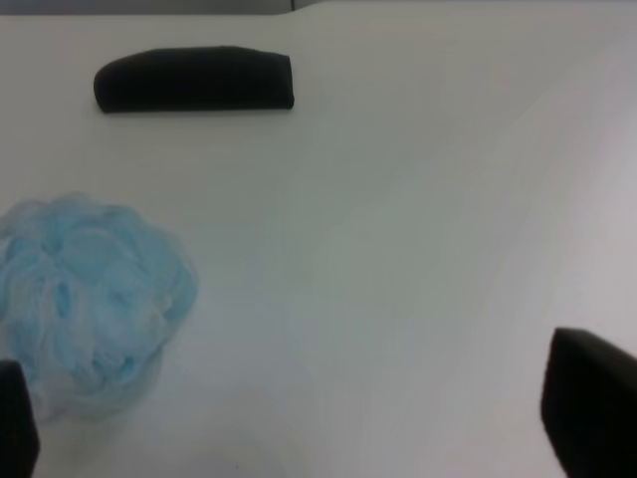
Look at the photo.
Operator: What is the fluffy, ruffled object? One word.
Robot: Pouf
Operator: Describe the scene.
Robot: A light-blue mesh bath pouf sits on the left of a plain, pale surface, with a long black object behind it. Dark gripper fingers show at the lower left and right edges. The rest of the surface is mostly empty.
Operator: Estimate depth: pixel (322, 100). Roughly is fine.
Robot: 540mm
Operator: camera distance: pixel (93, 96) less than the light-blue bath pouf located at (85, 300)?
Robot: no
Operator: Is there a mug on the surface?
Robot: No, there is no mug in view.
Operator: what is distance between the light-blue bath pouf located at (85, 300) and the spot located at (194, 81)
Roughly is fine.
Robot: 262mm
